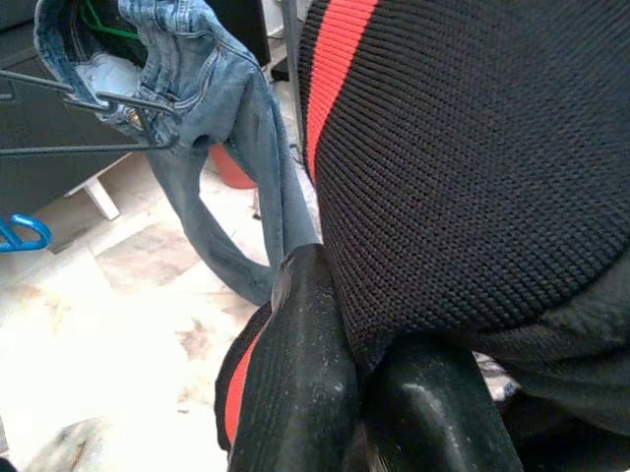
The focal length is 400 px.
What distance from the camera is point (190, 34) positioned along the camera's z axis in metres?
0.434

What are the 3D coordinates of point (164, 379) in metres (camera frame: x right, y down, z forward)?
(-0.368, 0.356, 0.952)

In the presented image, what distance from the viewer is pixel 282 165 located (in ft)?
1.801

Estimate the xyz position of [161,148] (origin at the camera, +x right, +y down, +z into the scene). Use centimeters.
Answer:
(-22.1, -11.7, 56.5)

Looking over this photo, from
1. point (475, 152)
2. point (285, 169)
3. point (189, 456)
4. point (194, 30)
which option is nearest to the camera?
point (475, 152)

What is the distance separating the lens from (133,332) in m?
1.036

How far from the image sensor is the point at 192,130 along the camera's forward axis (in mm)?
512

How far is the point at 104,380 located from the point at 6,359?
0.287 m

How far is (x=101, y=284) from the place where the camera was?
45.06 inches

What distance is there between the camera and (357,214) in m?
0.062

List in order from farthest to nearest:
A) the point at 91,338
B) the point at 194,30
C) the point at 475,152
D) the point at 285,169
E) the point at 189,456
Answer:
the point at 91,338, the point at 189,456, the point at 285,169, the point at 194,30, the point at 475,152

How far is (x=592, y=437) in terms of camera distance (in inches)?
3.19

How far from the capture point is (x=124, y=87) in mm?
585

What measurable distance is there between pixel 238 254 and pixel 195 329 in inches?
9.80

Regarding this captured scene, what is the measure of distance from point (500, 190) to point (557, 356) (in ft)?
0.081

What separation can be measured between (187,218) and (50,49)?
1.142ft

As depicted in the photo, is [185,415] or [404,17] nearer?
[404,17]

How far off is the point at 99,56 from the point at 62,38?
0.049 m

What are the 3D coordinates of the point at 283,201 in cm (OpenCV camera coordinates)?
(-5.3, -4.6, 61.2)

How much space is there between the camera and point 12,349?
1032mm

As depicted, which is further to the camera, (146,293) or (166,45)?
(146,293)

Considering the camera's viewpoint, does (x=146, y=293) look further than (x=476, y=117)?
Yes

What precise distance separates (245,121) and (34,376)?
92.0 cm
